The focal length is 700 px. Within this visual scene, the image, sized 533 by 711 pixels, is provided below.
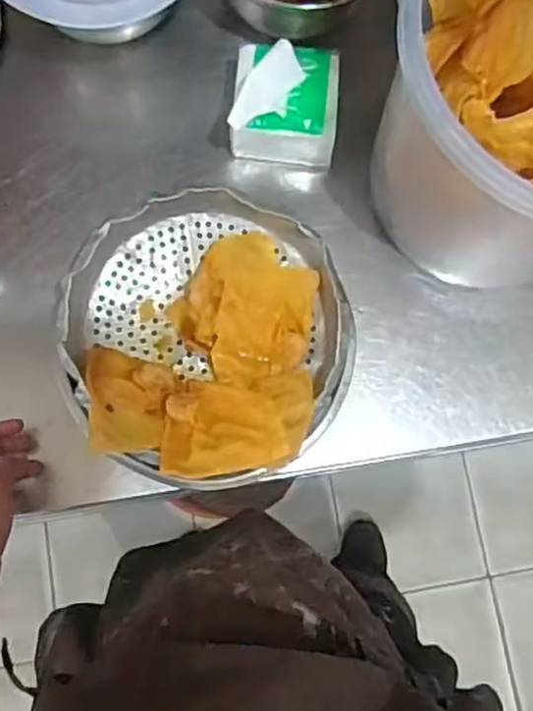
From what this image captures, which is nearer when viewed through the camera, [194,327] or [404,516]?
[194,327]

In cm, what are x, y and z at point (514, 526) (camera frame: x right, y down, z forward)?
(54.0, 37.3, 152.8)

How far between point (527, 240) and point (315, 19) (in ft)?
1.040

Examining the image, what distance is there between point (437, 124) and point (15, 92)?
0.483 m

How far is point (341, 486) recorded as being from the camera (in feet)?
4.962

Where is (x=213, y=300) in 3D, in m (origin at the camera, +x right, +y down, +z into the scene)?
(-0.048, -0.050, 0.640)

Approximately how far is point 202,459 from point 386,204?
1.043 feet

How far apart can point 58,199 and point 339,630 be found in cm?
49.1

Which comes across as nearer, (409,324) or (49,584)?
(409,324)

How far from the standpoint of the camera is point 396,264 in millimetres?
729

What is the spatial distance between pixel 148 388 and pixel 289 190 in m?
0.274

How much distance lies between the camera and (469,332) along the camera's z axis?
71.9 centimetres

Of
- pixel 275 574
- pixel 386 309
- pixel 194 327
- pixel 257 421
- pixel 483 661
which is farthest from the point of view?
pixel 483 661

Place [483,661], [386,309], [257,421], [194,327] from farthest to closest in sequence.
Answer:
[483,661] → [386,309] → [194,327] → [257,421]

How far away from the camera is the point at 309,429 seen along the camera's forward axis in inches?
23.59

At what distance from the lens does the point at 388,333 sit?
714 millimetres

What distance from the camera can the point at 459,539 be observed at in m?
1.516

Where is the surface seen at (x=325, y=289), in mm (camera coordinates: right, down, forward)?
(54, -60, 645)

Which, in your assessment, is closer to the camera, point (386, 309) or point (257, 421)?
point (257, 421)

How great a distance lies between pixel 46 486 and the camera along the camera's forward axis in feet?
2.258

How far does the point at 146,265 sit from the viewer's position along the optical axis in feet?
2.151

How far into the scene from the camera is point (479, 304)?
724 mm

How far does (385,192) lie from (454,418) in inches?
9.23
